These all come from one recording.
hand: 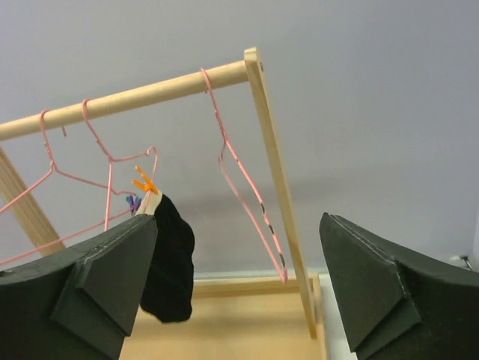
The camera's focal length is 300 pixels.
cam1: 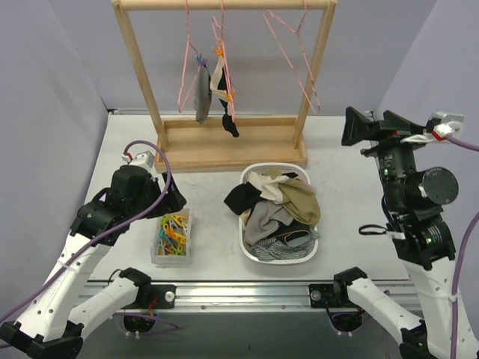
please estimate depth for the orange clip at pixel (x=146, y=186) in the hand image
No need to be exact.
around 0.61 m

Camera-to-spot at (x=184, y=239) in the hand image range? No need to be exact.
around 0.68 m

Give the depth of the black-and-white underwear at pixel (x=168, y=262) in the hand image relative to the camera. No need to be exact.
around 0.60 m

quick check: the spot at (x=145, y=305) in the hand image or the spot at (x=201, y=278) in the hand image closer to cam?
the spot at (x=145, y=305) in the hand image

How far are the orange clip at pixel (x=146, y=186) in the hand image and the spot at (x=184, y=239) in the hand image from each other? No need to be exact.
around 0.15 m

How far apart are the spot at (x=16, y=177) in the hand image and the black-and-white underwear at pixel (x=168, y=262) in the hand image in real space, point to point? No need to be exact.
around 0.34 m

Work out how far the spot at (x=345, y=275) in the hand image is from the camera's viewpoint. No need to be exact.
around 0.11 m

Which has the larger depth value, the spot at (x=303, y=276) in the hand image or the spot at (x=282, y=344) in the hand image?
the spot at (x=282, y=344) in the hand image

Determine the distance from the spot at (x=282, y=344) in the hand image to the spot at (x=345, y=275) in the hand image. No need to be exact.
around 0.61 m

